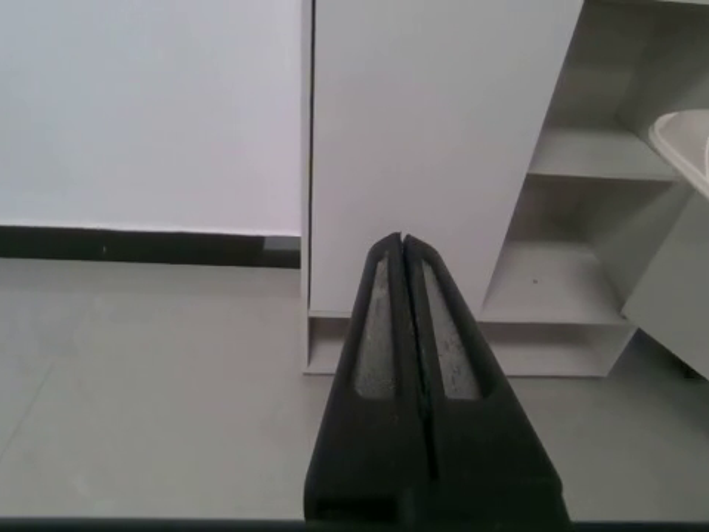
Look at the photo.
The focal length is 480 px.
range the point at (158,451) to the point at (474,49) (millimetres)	529
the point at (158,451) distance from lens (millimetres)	551
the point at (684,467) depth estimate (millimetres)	586
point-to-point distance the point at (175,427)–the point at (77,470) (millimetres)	107
